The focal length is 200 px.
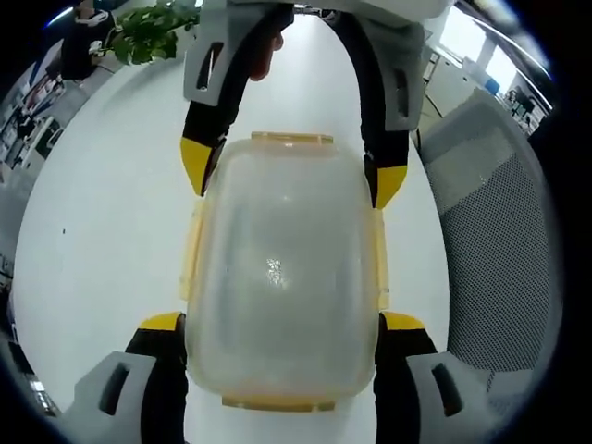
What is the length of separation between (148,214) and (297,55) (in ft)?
1.56

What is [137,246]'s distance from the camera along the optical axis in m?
0.17

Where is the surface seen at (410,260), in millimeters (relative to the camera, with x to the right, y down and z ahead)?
(126, 38, 175)

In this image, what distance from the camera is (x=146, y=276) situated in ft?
0.52

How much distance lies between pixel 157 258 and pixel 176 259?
2.4 centimetres

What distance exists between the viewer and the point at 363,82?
2.87 inches

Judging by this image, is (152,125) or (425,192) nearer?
(425,192)

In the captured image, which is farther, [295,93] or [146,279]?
[295,93]

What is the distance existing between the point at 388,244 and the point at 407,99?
5.72 inches

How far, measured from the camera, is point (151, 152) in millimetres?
219

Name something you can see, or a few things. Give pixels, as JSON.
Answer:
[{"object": "mesh chair", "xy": [500, 241]}, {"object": "plant", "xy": [148, 32]}, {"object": "white bench", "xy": [102, 231]}]

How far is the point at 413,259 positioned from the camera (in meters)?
0.18

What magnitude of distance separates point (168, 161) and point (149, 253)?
122 millimetres

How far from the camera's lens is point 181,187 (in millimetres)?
196

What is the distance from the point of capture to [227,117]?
0.291 ft

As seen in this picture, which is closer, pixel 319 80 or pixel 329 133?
pixel 329 133

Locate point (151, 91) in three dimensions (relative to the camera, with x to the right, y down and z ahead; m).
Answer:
(-0.339, -0.324, 0.302)

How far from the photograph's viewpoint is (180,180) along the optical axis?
0.656ft
